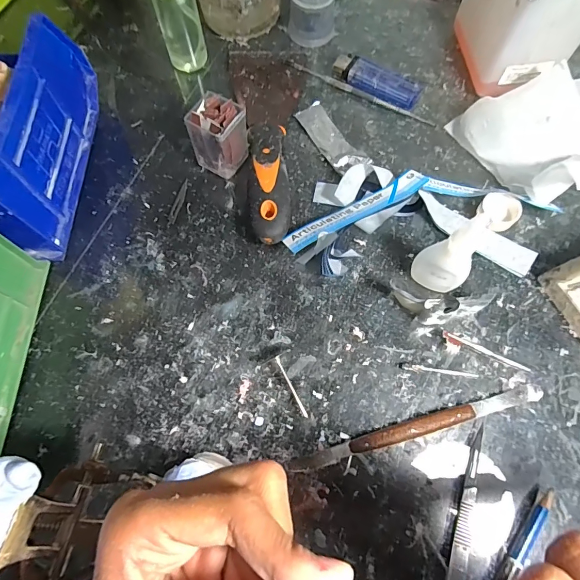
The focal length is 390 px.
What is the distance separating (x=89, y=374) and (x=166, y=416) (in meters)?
0.064

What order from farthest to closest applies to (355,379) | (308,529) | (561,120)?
1. (561,120)
2. (355,379)
3. (308,529)

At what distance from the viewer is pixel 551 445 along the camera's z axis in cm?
25.7

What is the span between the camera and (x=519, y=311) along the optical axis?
28.7 centimetres

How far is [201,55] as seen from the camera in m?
0.368

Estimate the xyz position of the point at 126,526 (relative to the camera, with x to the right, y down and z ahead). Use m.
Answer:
(-0.054, 0.078, 0.129)

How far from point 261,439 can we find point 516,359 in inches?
7.28

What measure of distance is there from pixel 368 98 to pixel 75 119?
25.2cm

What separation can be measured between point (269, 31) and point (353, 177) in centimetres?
19.3

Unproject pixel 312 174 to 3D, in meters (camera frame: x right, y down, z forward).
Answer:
(0.019, -0.097, 0.330)

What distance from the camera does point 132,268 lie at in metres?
0.302

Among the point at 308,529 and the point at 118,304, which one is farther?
the point at 118,304

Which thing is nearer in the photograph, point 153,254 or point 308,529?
point 308,529

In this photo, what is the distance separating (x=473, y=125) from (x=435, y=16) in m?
0.157

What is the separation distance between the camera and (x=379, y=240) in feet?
1.011

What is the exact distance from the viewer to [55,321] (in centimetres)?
28.8

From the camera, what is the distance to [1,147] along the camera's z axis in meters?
0.240

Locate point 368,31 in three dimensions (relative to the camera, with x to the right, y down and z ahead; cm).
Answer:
(7.7, -25.5, 38.7)

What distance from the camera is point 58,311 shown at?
0.954ft

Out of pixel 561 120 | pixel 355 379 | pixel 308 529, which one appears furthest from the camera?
pixel 561 120

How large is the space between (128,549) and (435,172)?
325 mm

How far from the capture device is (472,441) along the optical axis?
0.837ft
